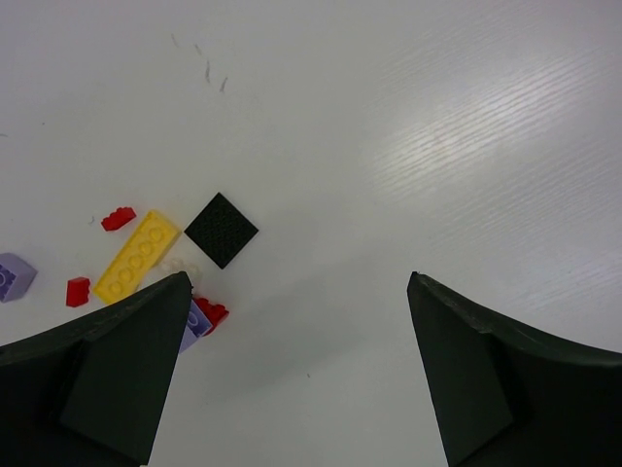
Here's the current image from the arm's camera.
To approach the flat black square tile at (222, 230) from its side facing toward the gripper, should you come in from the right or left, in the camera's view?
Right.
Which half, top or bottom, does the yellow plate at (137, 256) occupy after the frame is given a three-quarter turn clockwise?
Bottom.
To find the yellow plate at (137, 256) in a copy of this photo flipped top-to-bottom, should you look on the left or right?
Left.
